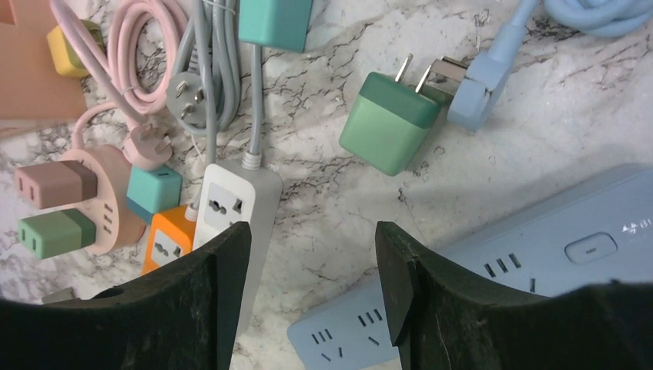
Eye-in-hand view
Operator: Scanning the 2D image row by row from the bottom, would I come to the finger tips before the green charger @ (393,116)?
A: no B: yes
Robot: B
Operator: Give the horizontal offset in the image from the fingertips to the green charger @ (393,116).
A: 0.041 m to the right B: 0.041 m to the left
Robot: A
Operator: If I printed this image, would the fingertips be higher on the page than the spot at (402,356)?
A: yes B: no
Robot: A
